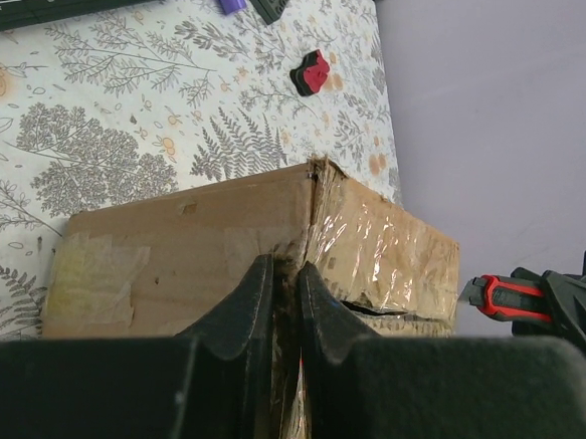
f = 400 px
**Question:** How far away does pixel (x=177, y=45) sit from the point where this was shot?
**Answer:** Approximately 0.386m.

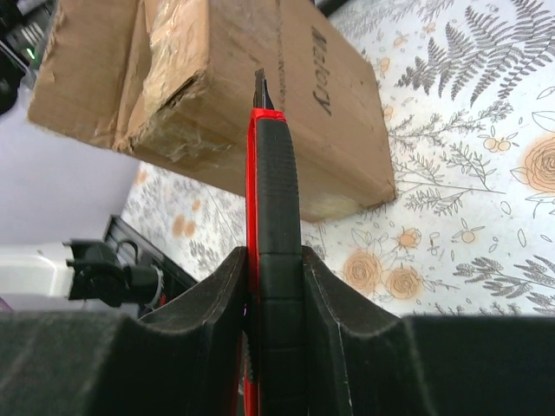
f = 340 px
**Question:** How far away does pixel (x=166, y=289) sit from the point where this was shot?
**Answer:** Approximately 0.542m.

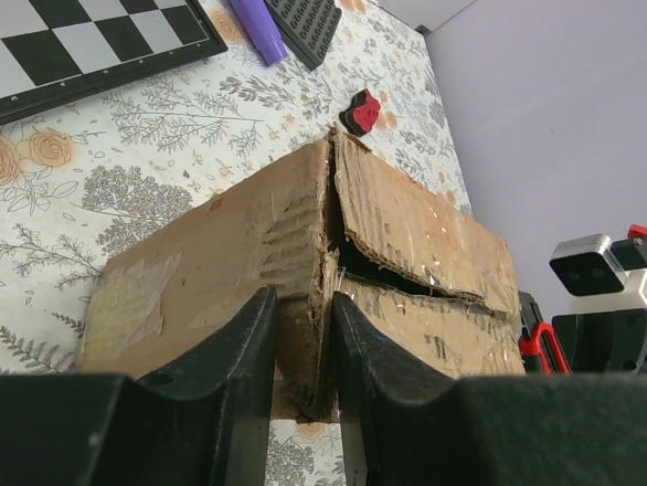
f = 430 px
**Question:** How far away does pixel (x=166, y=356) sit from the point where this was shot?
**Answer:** Approximately 0.176m.

